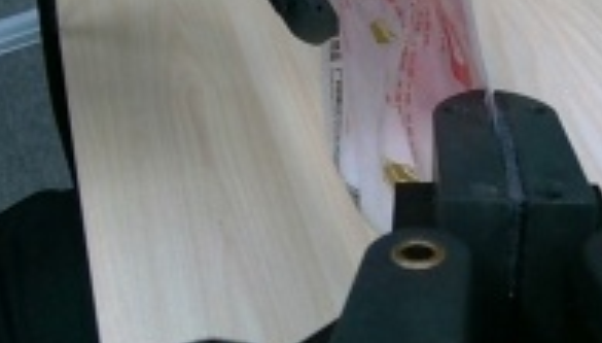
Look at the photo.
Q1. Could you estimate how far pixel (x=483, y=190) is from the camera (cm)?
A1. 8.1cm.

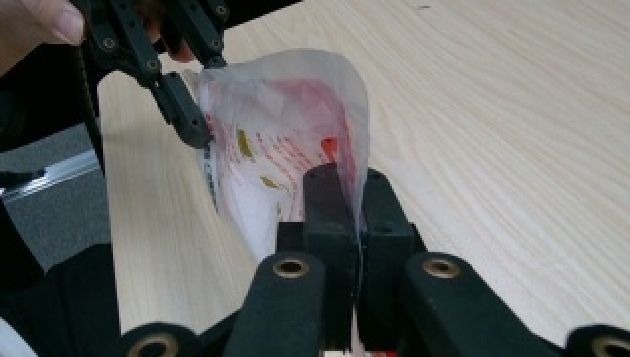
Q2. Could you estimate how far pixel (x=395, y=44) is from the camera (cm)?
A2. 45.0cm.

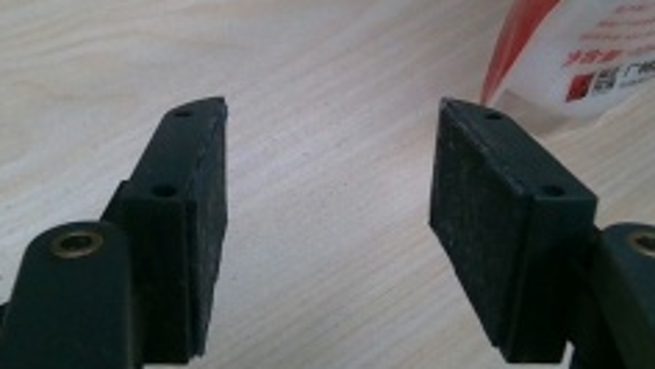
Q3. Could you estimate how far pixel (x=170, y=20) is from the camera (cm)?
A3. 18.6cm.

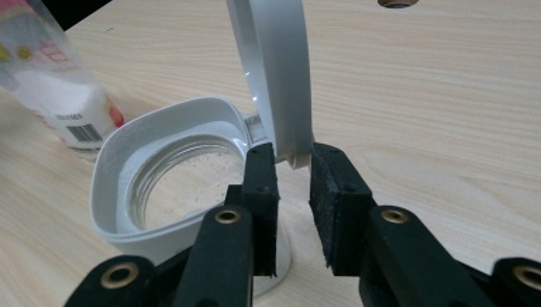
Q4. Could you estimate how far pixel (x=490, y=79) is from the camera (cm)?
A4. 27.1cm.

